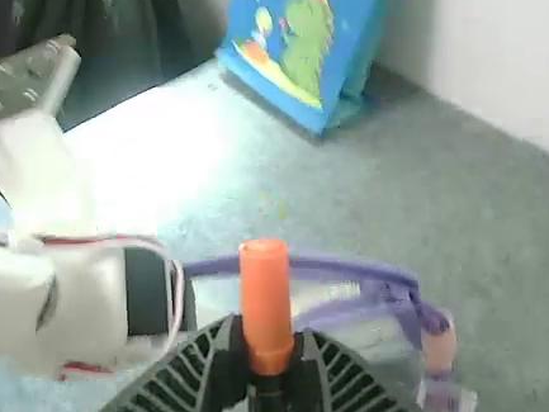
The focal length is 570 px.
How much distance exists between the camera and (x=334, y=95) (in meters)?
0.58

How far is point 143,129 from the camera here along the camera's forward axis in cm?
65.9

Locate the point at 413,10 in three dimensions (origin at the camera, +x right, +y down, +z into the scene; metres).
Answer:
(0.144, -0.201, 0.596)

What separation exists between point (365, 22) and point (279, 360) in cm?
48.1

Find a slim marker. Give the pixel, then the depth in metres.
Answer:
(264, 341), 0.123 metres

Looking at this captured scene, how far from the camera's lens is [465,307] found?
1.427 feet

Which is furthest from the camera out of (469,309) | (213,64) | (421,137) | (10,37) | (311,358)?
(10,37)

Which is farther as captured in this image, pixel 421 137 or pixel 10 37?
pixel 10 37

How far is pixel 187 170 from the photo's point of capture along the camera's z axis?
599 mm

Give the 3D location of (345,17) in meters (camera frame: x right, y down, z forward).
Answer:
(0.070, -0.183, 0.566)

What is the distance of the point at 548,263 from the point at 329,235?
18.4 cm

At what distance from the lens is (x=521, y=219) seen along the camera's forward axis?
1.603 ft

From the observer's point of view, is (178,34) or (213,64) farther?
(178,34)

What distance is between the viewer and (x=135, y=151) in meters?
0.63

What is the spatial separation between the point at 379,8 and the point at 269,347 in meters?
0.49

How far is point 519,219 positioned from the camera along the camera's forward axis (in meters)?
0.49

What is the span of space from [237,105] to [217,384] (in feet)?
1.89

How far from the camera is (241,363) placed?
122mm
